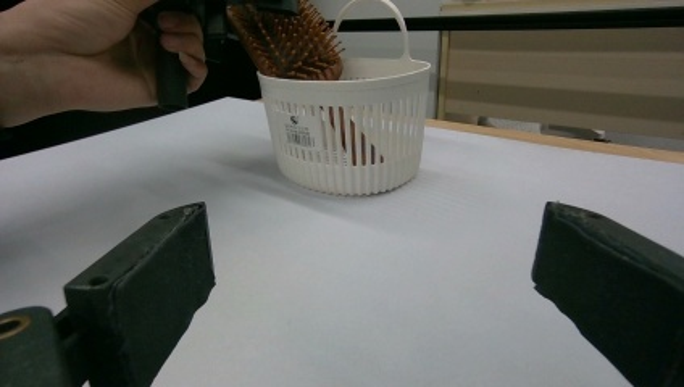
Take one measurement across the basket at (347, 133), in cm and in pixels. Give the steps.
Actual size ~ 14.0 cm
Edge pixels: (269, 117), (428, 83)
Size in the image = sqrt((428 - 269)**2 + (117 - 83)**2) = 163 px
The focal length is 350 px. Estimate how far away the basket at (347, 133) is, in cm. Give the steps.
Depth = focal length * actual size / size in the image = 350 * 14.0 / 163 = 30.1 cm
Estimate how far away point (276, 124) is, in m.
0.312
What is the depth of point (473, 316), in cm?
18.8
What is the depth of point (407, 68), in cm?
32.3
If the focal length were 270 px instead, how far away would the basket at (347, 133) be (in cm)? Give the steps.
Depth = focal length * actual size / size in the image = 270 * 14.0 / 163 = 23.2 cm
